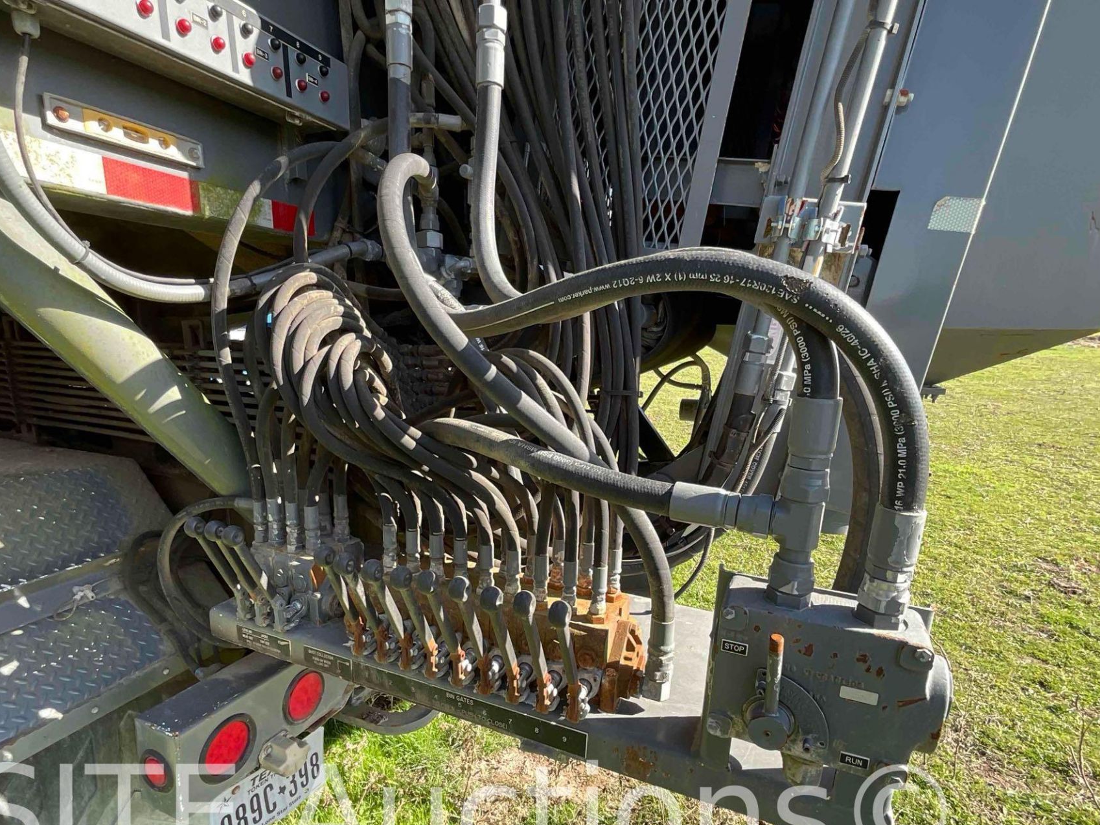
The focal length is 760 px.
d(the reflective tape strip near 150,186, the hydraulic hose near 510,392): 63.6 cm
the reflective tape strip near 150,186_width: 5.1 cm
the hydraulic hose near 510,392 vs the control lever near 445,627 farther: the control lever
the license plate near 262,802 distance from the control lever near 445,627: 51.2 cm
